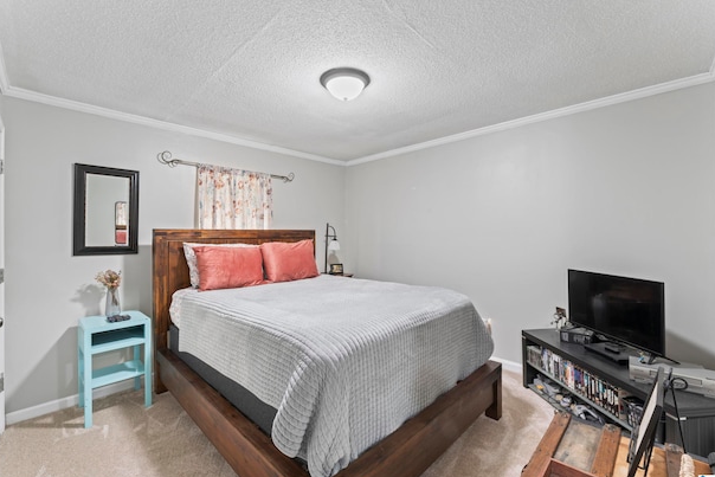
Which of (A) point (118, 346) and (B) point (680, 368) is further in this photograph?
(A) point (118, 346)

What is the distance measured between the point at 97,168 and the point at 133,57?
4.12 feet

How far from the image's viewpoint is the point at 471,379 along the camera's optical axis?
94.5 inches

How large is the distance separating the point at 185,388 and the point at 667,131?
13.0ft

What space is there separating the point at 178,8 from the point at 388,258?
350 cm

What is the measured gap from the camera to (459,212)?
3.83 meters

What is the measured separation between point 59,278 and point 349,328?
2.53m

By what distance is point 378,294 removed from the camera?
2717mm

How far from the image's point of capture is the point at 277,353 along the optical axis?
66.6 inches

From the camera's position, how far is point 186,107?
2.90 meters

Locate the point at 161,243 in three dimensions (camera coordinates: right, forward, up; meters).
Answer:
(-1.75, 3.02, -0.04)

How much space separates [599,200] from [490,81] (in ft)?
4.61

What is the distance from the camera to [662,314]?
2.20m

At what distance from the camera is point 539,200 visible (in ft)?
10.7

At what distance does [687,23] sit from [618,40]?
0.93 feet

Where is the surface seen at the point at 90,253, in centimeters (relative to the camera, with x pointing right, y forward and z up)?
(-226, 285, -13)

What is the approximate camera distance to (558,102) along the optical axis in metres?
2.91

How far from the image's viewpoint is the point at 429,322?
2170 mm

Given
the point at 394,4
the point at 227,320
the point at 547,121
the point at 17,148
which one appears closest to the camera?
the point at 394,4

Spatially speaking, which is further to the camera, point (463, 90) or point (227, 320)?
point (463, 90)

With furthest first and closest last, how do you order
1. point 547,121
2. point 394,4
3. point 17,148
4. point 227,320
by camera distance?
point 547,121, point 17,148, point 227,320, point 394,4

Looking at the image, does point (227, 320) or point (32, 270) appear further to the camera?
point (32, 270)

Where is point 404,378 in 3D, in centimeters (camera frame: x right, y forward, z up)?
(26, 192, -77)
